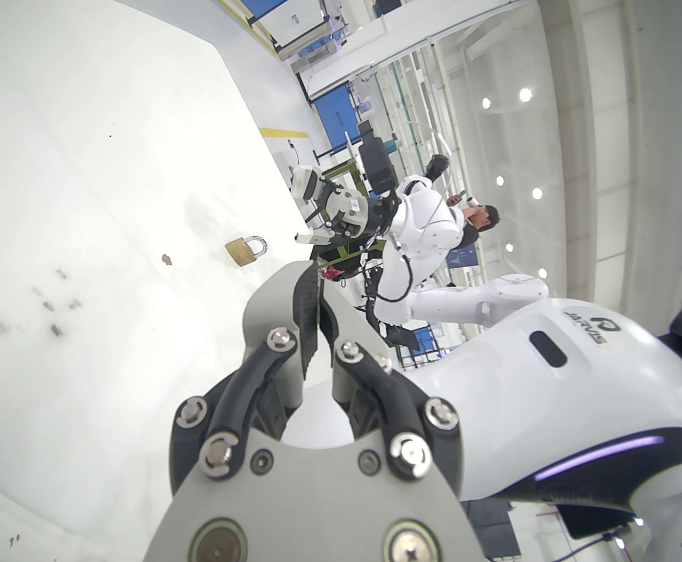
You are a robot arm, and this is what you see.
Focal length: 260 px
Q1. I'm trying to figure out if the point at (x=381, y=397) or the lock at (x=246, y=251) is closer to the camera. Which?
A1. The point at (x=381, y=397).

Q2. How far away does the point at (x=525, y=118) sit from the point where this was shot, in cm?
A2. About 386.7 centimetres.

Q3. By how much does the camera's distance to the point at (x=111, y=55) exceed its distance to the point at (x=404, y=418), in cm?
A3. About 22.6 centimetres.

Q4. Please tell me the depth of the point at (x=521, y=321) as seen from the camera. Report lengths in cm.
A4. About 39.9 centimetres.

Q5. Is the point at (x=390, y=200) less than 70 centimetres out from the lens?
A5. Yes.

